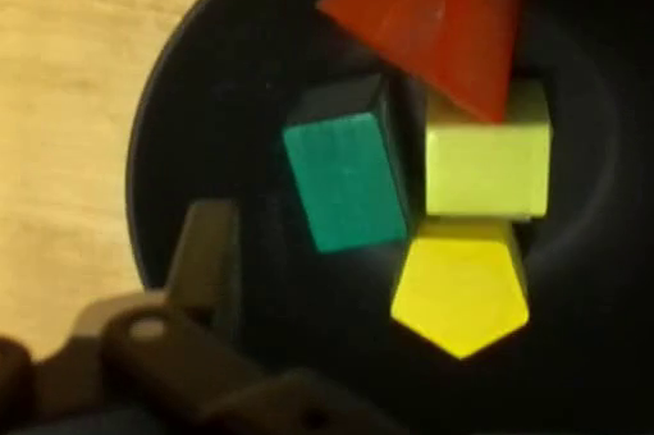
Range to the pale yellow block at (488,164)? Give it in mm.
It's roughly 258 millimetres from the lens.
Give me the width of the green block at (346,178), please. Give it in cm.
About 3.0 centimetres across.
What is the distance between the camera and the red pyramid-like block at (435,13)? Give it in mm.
It's roughly 231 millimetres from the lens.
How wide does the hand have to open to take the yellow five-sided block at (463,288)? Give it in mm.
Close to 35 millimetres.
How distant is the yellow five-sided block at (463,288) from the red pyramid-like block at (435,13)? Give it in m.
~0.079 metres
